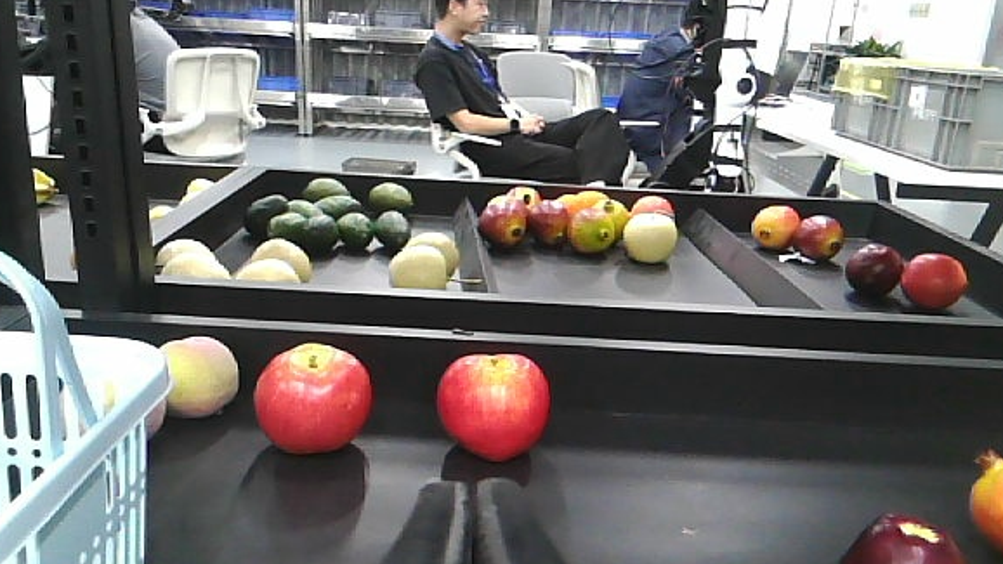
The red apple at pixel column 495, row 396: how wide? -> 9.5 cm
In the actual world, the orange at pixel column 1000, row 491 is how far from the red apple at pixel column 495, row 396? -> 37.7 cm
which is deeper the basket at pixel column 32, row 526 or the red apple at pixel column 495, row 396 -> the red apple
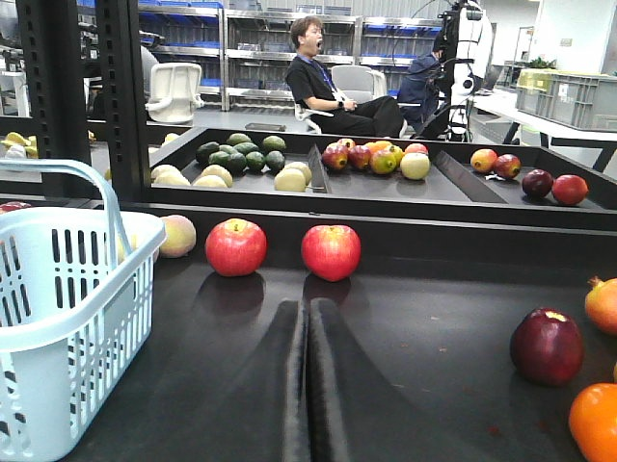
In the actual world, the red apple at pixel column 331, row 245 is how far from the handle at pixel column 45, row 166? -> 42.5 cm
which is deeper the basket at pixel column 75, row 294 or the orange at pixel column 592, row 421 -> the basket
